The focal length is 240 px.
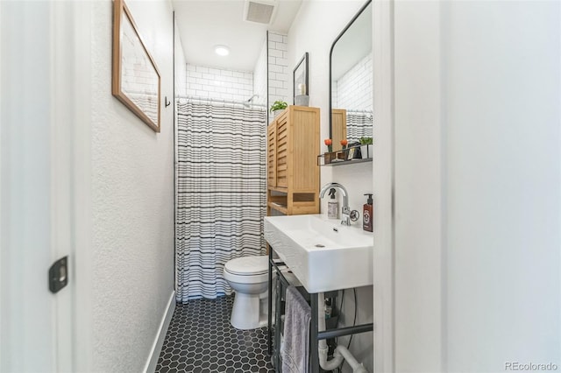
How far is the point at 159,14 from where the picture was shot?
66.1 inches

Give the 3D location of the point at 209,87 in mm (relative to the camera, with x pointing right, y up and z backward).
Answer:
(-945, 1304, -3193)

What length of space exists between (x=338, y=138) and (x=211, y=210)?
1.41 meters

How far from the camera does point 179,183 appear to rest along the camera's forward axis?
2248 mm

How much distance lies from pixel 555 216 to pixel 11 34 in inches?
35.1

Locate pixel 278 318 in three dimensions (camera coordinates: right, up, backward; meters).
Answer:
(-0.01, -0.74, -1.35)

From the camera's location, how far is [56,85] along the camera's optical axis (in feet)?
1.52

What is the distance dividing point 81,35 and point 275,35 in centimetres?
241

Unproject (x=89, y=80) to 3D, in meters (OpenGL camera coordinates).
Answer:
(-0.45, 0.25, -0.57)

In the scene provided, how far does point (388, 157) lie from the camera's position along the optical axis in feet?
1.79

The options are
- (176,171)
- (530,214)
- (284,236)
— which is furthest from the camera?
(176,171)

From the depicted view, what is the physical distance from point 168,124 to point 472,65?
2.09m

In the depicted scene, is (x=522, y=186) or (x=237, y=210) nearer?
(x=522, y=186)

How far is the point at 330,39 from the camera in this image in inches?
64.2

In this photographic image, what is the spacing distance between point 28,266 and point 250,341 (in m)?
1.63

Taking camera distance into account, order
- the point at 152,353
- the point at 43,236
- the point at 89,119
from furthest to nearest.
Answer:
the point at 152,353, the point at 89,119, the point at 43,236

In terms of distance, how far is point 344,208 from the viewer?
4.48 ft

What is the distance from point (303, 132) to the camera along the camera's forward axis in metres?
1.76

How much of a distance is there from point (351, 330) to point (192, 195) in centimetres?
177

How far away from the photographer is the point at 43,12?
1.45 feet

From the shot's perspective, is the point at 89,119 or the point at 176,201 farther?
the point at 176,201

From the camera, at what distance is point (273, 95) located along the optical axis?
2.53 metres

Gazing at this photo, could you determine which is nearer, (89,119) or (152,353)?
(89,119)
